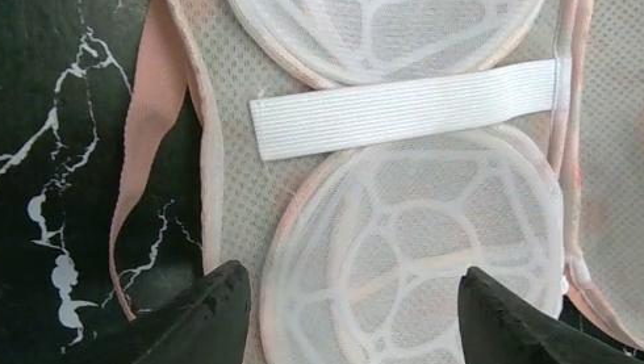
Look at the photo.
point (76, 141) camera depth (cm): 21
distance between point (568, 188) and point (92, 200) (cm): 21
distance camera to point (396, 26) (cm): 23
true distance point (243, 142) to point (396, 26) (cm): 8
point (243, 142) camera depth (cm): 22
